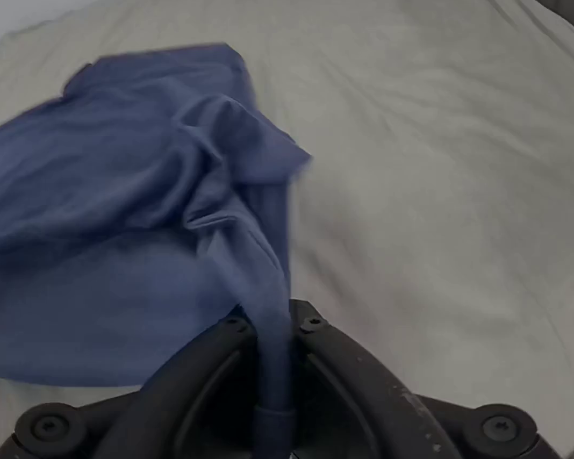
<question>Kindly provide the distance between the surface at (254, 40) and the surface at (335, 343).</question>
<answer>35.8 centimeters</answer>
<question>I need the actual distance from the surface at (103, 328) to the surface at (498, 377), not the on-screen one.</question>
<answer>23.2 centimeters</answer>
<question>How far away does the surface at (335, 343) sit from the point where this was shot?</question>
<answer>8.5 centimeters</answer>
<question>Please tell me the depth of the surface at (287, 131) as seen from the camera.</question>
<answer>23.9 centimeters</answer>
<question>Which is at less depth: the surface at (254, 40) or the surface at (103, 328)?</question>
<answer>the surface at (103, 328)</answer>
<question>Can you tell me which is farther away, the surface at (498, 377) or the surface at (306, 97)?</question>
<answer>the surface at (306, 97)</answer>
